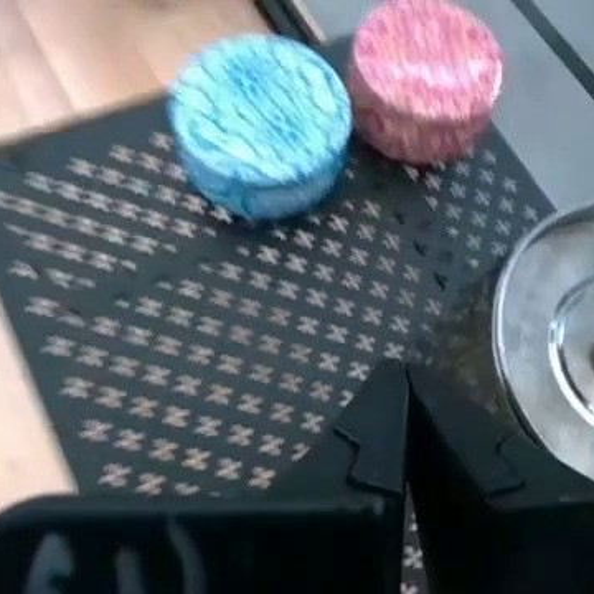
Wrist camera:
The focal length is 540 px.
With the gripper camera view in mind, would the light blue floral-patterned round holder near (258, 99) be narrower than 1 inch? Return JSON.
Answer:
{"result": false}
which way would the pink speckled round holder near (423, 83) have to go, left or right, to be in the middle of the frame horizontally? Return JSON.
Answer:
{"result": "left"}
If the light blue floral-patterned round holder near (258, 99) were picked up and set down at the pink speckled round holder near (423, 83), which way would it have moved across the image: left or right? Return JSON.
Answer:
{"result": "right"}
